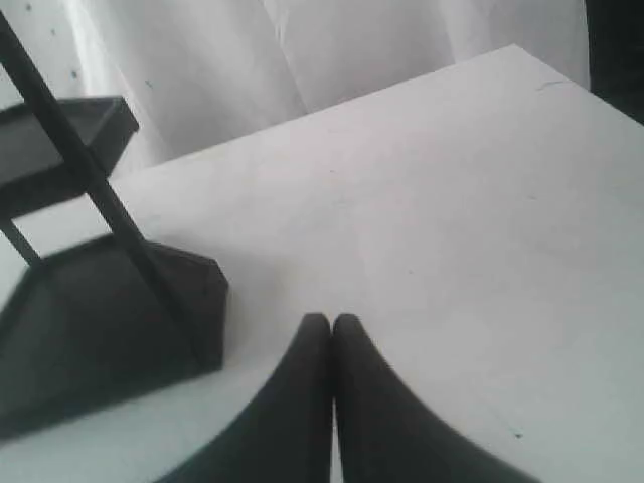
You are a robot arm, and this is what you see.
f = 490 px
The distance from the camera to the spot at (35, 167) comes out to 11 inches.
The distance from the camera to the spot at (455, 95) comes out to 24 inches.
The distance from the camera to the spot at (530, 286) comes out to 13 inches.
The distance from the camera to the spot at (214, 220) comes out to 20 inches.
